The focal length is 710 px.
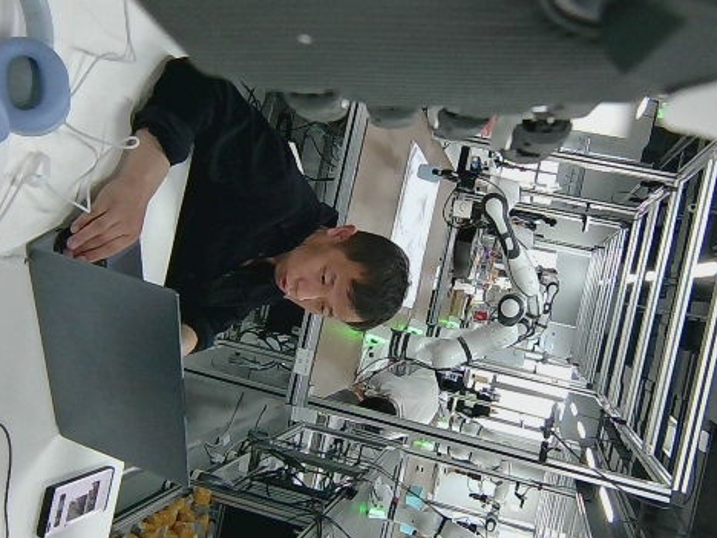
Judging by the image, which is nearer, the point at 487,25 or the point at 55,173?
the point at 487,25

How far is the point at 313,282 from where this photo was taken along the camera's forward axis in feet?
3.91

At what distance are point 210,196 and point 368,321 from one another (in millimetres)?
329

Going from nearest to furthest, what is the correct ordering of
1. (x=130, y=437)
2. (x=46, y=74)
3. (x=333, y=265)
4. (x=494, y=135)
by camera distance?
(x=494, y=135), (x=46, y=74), (x=130, y=437), (x=333, y=265)

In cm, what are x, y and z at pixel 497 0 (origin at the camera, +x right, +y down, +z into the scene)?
(1.7, -3.3, 8.6)

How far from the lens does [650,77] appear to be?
0.09 metres

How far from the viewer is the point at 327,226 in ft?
4.38

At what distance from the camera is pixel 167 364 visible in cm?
89.9

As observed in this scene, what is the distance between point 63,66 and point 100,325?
1.031ft

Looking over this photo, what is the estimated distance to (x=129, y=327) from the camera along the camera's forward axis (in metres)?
0.90

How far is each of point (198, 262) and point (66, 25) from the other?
1.461ft

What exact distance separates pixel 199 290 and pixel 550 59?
3.804 feet

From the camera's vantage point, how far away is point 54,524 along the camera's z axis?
1027mm

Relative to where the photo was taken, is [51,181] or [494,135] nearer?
[494,135]

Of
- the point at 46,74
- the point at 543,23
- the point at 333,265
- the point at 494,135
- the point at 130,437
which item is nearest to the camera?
the point at 543,23

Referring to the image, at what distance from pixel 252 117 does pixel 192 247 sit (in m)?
0.24

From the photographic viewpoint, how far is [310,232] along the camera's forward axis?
4.240ft

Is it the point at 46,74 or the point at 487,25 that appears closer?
the point at 487,25

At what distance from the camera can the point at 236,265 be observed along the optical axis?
4.051ft

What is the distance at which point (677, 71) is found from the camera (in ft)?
0.28

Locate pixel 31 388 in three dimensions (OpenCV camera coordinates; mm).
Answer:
(-430, 158, 955)

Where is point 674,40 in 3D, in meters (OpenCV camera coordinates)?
(0.036, -0.026, 0.079)
